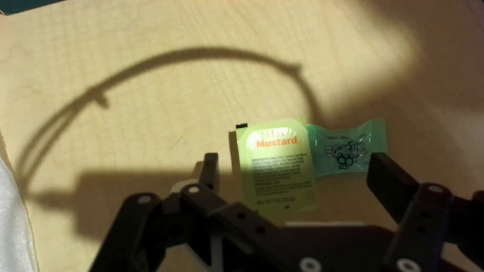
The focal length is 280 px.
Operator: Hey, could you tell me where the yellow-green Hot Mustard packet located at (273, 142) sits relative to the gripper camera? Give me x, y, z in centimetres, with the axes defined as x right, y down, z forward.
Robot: (1.9, 0.4, 18.0)
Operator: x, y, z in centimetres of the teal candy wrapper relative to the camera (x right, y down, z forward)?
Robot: (6.9, 0.8, 19.1)
